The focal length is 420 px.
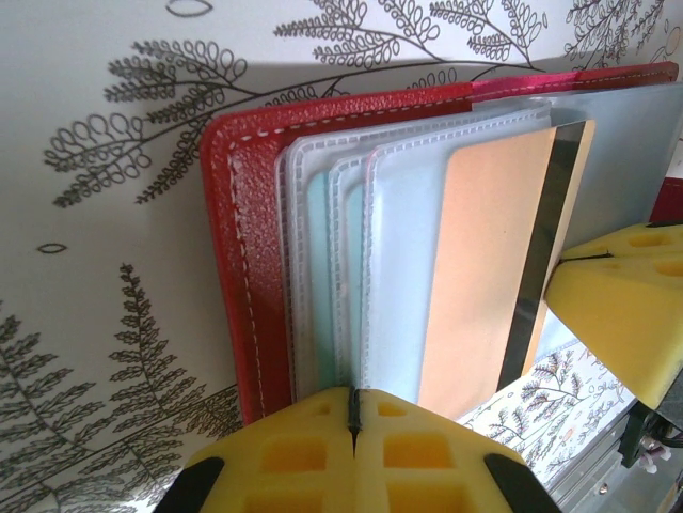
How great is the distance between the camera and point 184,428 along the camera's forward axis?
0.274ft

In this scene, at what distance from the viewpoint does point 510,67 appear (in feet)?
0.327

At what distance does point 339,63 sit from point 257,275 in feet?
0.132

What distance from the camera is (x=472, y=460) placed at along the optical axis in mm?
61

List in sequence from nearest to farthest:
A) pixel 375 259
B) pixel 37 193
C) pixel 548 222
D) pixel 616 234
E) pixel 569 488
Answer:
pixel 37 193, pixel 375 259, pixel 548 222, pixel 616 234, pixel 569 488

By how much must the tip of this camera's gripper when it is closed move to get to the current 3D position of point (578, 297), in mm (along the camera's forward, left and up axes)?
(23, -64, 23)

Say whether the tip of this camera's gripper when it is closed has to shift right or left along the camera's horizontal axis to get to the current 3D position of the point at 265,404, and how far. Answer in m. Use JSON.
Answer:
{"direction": "left", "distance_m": 0.018}

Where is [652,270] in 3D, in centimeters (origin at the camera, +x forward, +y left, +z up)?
(10.6, -7.9, -0.4)

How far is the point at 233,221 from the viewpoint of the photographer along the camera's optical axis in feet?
0.214

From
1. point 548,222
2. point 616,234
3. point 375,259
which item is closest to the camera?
point 375,259

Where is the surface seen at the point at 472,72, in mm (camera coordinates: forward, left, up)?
(93, -29, 42)

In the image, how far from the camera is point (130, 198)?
0.206 feet

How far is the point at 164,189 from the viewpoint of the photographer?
65 mm

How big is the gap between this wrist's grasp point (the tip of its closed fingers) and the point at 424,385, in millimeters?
23

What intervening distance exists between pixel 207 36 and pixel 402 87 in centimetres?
3.9

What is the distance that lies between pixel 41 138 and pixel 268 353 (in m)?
0.049

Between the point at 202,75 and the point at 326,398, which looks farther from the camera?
the point at 326,398

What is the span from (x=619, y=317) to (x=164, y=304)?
0.358ft

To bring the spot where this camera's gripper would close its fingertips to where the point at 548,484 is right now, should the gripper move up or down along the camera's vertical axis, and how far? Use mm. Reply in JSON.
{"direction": "down", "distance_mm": 105}

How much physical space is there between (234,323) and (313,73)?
46 mm

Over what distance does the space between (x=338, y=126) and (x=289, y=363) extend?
0.151ft

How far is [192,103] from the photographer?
0.206ft

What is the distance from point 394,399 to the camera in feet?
0.271

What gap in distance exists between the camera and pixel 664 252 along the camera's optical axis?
115 mm

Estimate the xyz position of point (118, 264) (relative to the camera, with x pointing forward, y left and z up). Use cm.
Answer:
(6.5, 3.6, -0.1)

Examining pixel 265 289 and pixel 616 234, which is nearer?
pixel 265 289

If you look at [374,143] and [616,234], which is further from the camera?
[616,234]
